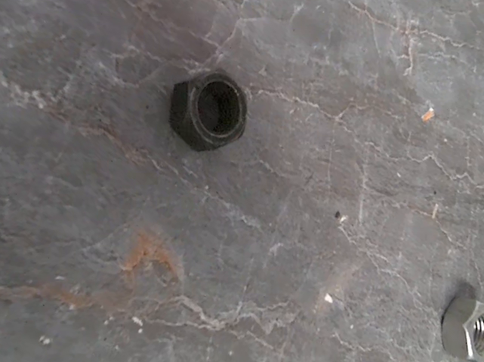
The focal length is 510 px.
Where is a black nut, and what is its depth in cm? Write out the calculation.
Location: (210, 102)
Endpoints: (170, 125), (246, 98)
Apparent size = √((246 − 170)² + (125 − 98)²) = 81 px
True size ≈ 2.4 cm
Distance from the camera = focal length × true size ÷ apparent size = 510 × 2.4 ÷ 81 = 15.1 cm
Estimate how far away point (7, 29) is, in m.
0.129
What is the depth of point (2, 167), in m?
0.127
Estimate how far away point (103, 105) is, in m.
0.142
